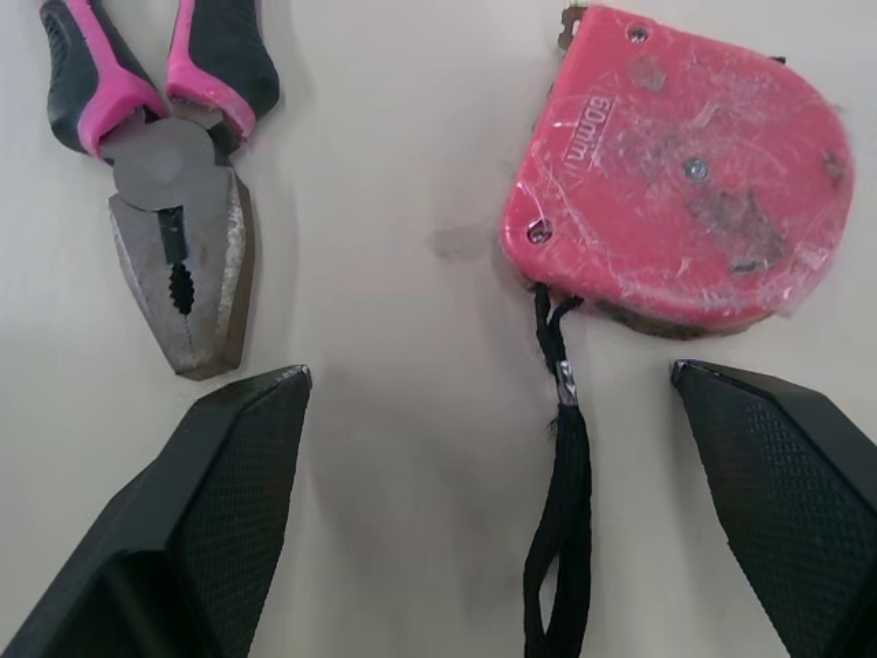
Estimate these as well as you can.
Not the length, the width: how wide is the red tape measure?
Answer:
~2.3 inches
distance camera the red tape measure
Answer:
~3.8 inches
